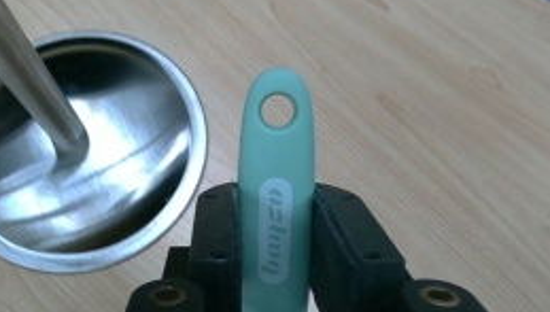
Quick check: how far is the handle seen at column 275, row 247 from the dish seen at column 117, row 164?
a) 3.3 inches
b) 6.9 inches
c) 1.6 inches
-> b)
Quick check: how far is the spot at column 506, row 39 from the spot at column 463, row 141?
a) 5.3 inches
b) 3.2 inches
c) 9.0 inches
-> b)
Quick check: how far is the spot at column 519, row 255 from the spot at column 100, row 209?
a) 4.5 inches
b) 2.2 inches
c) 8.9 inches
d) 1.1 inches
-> c)
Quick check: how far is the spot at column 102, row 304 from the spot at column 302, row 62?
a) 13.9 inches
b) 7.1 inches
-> b)
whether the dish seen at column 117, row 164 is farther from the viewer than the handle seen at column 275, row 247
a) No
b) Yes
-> b)
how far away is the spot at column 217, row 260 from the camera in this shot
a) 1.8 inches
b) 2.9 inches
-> b)
